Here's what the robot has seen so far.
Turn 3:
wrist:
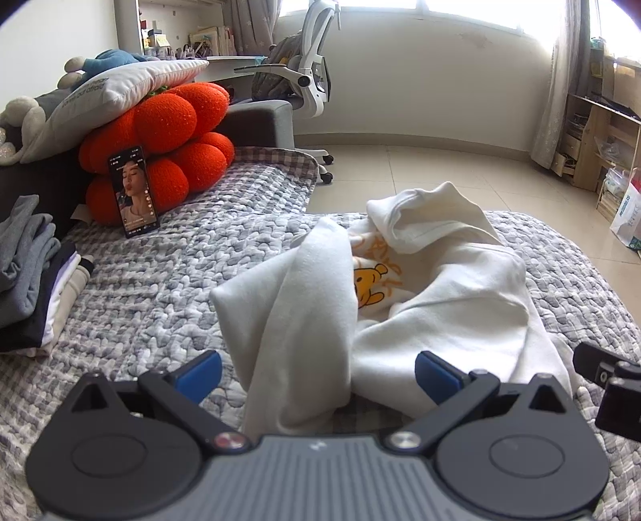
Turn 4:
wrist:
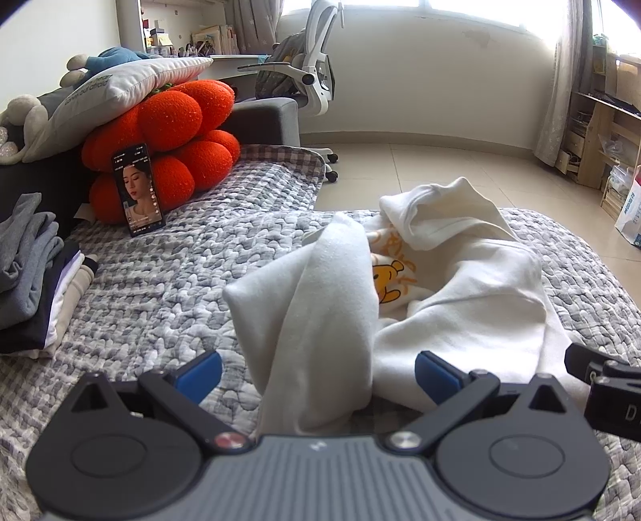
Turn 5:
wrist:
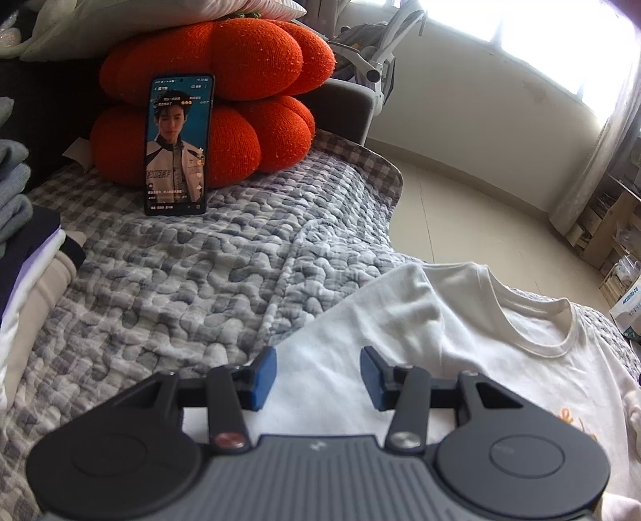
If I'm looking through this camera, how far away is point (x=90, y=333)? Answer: roughly 0.177 m
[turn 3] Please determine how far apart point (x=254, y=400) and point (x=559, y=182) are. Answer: roughly 2.415 m
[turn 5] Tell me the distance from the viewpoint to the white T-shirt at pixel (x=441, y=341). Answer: roughly 0.192 m
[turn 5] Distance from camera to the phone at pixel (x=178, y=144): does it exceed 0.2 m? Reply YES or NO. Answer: YES
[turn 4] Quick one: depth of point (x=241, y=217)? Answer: roughly 0.430 m
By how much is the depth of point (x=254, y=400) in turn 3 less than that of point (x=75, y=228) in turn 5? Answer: 0.076 m
